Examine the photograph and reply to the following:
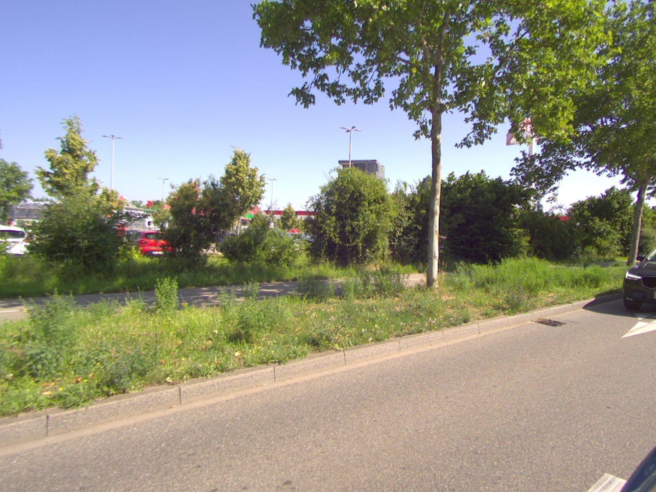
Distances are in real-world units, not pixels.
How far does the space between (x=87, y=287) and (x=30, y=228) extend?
2.48m

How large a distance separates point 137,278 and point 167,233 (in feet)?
6.07

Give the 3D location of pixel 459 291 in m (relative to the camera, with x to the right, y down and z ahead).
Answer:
(3.07, 1.02, 9.57)

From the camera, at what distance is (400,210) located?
60.7 feet

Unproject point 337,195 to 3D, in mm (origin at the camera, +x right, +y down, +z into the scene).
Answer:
(408, -1981, 16668)

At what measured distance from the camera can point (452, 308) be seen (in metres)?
7.99

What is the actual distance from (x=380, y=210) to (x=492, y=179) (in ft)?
36.4

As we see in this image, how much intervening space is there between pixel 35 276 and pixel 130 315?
574 centimetres

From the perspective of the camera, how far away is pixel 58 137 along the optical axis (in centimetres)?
1806

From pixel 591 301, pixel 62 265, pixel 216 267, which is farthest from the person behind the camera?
pixel 216 267

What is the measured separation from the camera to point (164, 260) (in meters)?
13.3

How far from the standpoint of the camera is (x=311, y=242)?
1803 centimetres

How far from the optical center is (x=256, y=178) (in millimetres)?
22424

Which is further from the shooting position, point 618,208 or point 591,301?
point 618,208

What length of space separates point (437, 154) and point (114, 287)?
8663 mm

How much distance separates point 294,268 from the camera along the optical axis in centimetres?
1534

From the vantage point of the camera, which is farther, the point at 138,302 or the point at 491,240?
the point at 491,240

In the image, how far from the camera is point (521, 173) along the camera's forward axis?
22179mm

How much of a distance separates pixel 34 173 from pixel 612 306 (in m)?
21.0

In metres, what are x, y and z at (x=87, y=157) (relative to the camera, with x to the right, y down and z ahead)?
(-10.43, -3.69, 18.22)

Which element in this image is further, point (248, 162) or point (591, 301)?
point (248, 162)

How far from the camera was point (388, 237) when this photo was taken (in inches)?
797

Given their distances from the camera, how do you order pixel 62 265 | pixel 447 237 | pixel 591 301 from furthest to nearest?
pixel 447 237 → pixel 62 265 → pixel 591 301
